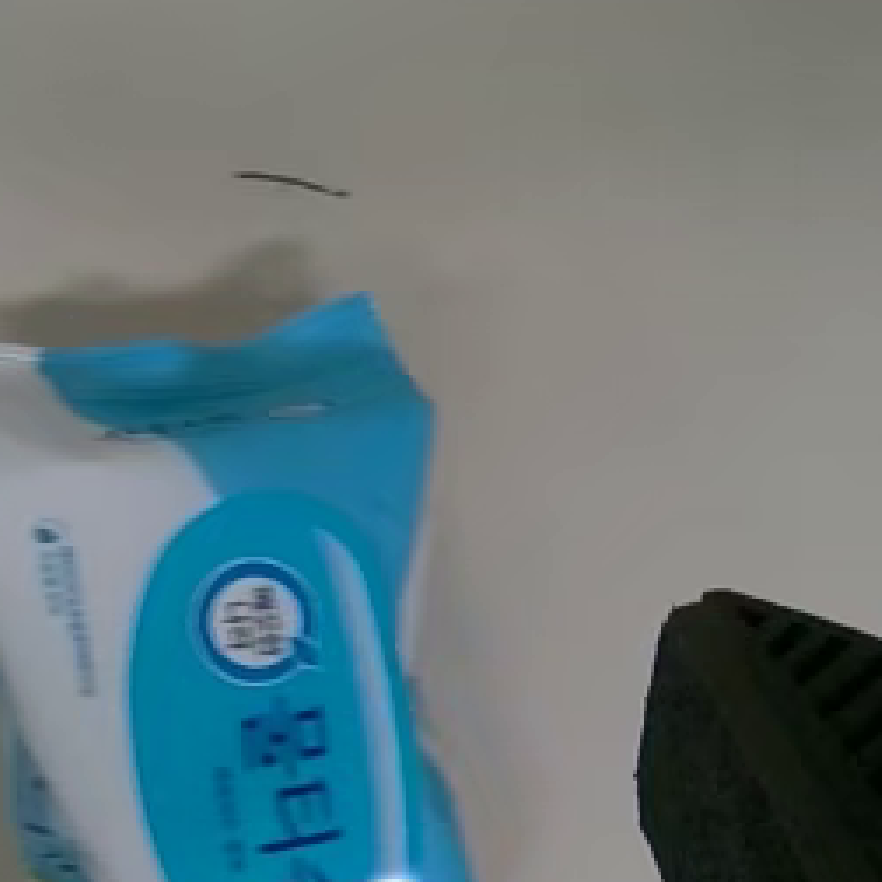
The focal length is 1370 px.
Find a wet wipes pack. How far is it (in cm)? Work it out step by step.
Location: (183, 516)
Endpoints: (10, 771), (415, 715)
Apparent size = sqrt((415 - 10)**2 + (771 - 715)**2) = 409 px
True size ~ 6.6 cm
Distance from the camera = focal length * true size / apparent size = 1370 * 6.6 / 409 = 22.1 cm
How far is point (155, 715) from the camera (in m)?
0.211
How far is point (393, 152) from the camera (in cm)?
27.1
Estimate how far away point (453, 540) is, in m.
0.277
